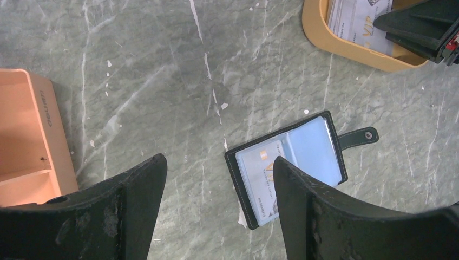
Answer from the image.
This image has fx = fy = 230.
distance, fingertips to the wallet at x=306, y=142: 0.182 m
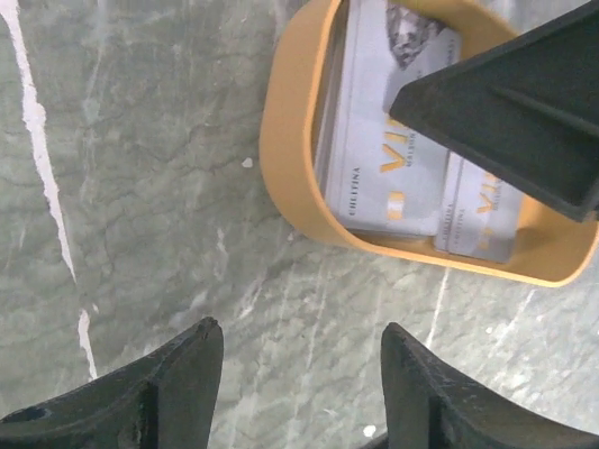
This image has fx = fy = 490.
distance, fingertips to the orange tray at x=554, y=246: 0.174 m
